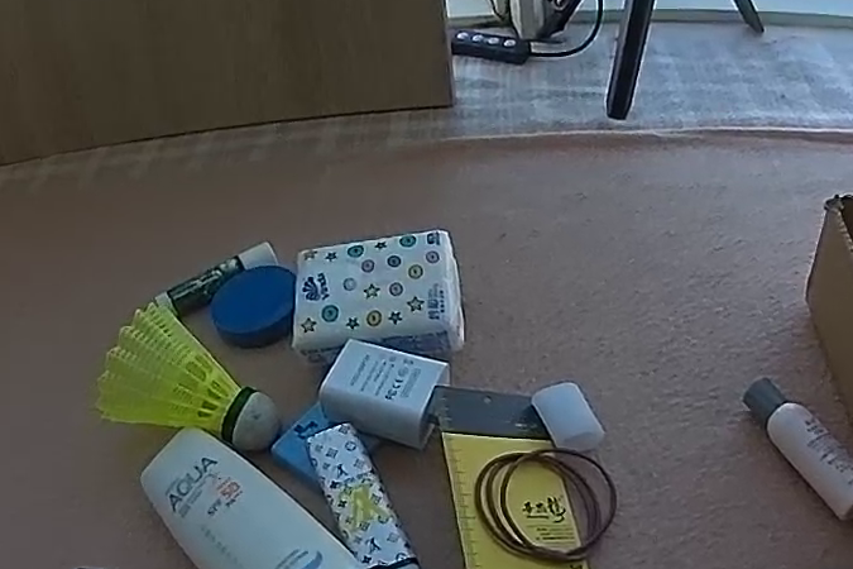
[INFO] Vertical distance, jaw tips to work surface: 15.4cm.
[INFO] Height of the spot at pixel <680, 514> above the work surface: 0.0cm.
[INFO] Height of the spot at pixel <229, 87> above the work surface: 3.1cm.
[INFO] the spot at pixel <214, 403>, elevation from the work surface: 2.7cm.
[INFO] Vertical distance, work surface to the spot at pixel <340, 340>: 2.7cm.
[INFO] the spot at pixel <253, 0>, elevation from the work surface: 9.1cm.
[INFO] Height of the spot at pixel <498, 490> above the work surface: 1.6cm.
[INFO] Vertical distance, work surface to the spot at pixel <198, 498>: 2.6cm.
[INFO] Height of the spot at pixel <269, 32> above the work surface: 6.7cm.
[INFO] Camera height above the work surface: 27.4cm.
